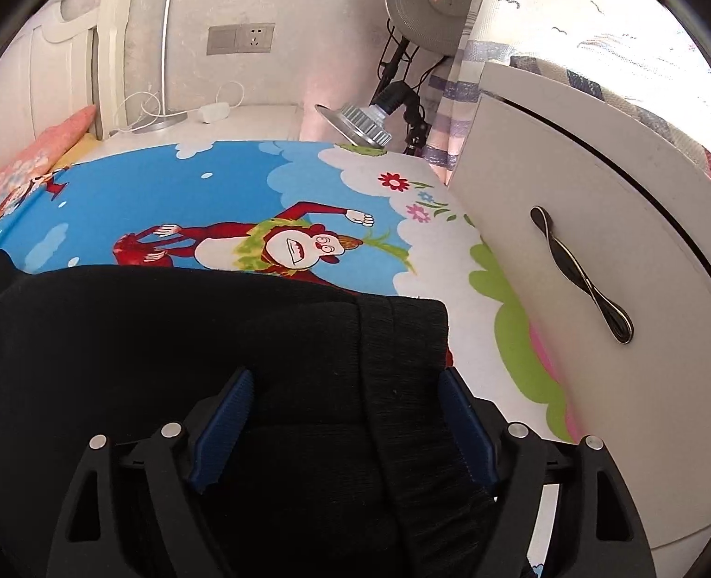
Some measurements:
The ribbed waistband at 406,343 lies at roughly 10.9 centimeters from the camera.
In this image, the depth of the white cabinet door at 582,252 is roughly 14.9 centimeters.
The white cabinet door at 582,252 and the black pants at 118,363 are 27.9 centimeters apart.
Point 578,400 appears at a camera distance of 14.0 centimeters.
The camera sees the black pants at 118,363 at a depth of 9.6 centimeters.
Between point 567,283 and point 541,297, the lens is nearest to point 567,283.
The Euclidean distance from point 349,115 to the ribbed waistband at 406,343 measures 46.2 centimeters.
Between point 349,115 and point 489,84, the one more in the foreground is point 489,84.
